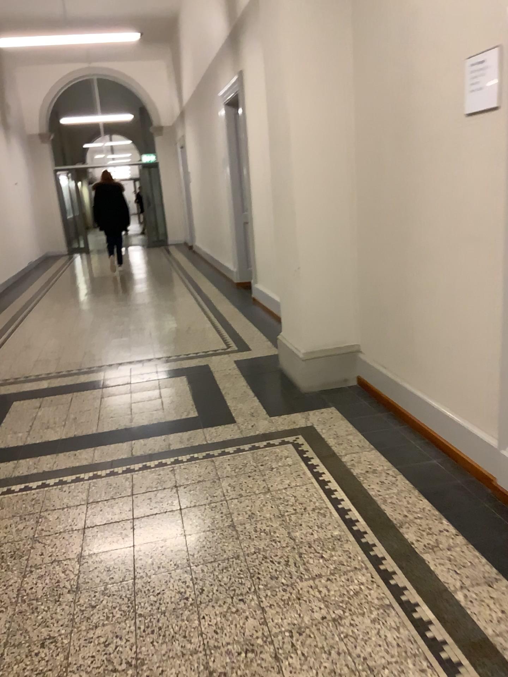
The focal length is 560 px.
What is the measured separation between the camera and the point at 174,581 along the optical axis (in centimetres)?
197

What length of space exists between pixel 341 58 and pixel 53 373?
2.99 metres

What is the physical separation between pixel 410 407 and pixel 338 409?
442 mm

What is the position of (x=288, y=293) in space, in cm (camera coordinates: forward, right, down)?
(357, 23, -24)

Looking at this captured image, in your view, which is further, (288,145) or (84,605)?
(288,145)

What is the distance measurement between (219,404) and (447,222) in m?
1.74

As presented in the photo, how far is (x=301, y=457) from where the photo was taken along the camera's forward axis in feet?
9.20

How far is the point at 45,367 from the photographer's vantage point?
4441mm

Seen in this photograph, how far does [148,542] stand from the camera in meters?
2.21

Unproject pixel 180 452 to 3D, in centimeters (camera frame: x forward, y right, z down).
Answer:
(298, -39, 64)

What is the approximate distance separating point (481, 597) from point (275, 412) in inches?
68.3

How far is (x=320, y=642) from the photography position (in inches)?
64.6

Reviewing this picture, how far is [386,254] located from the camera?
124 inches

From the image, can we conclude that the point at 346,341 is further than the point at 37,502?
Yes

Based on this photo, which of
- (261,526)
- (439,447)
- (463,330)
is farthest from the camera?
(439,447)

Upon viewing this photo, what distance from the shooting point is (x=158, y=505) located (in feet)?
8.13

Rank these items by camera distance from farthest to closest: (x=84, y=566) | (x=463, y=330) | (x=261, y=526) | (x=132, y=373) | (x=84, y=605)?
(x=132, y=373), (x=463, y=330), (x=261, y=526), (x=84, y=566), (x=84, y=605)

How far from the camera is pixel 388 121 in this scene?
2928 millimetres

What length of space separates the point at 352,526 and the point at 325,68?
2.50m

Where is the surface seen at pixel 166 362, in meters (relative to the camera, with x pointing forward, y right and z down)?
(4.39, -0.67, 0.24)

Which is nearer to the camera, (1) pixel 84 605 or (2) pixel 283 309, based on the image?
(1) pixel 84 605

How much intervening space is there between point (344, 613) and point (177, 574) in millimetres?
611

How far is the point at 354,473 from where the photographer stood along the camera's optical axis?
2.59 m
